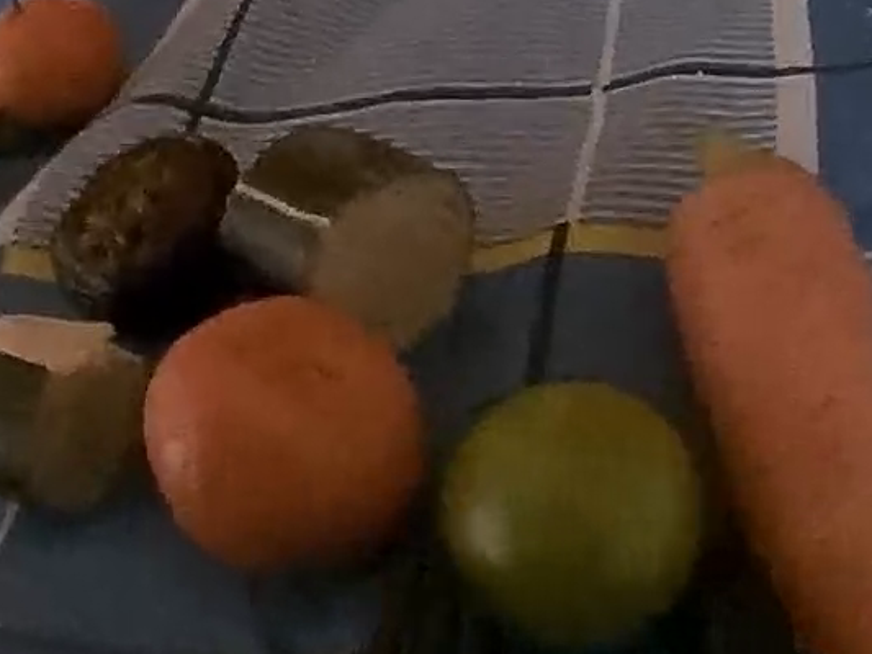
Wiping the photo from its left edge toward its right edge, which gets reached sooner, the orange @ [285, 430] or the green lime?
The orange

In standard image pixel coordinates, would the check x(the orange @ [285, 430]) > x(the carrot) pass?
No

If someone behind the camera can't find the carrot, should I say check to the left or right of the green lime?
Right

